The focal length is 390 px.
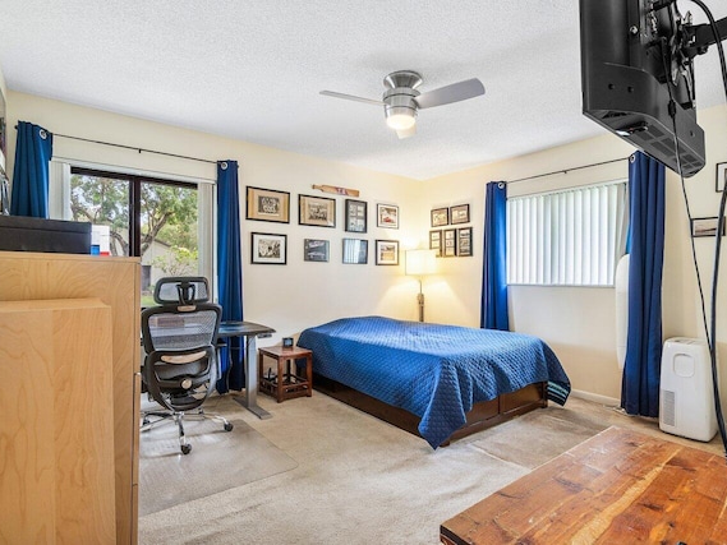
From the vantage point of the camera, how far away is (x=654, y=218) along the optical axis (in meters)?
3.37

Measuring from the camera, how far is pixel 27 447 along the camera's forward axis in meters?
0.94

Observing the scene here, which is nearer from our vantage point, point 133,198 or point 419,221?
point 133,198

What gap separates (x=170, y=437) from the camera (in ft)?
9.23

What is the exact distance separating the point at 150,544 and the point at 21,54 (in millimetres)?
2910

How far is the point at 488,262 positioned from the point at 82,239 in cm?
390

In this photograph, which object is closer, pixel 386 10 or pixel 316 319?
pixel 386 10

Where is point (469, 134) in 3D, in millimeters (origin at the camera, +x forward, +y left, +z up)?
(3746, -989, 1297)

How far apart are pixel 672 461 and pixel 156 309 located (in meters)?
2.66

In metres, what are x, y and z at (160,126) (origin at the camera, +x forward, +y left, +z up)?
(3.56, 1.88, 1.34)

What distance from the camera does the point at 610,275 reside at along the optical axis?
380 cm

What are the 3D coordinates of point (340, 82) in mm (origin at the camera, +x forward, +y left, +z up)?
(2755, 166, 1334)

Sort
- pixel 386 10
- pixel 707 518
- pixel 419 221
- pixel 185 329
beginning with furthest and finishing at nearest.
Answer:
pixel 419 221, pixel 185 329, pixel 386 10, pixel 707 518

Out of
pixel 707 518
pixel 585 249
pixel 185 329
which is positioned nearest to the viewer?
pixel 707 518

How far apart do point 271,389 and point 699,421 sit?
3.44 m

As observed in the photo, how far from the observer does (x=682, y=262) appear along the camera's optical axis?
337 centimetres

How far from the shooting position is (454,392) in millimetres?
2706

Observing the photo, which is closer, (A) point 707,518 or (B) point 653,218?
(A) point 707,518

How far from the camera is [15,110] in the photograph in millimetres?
2874

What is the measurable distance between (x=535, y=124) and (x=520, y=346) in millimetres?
1935

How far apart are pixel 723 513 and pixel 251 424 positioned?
2.82 metres

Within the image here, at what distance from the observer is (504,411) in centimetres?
324

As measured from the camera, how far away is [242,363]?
3.84 m
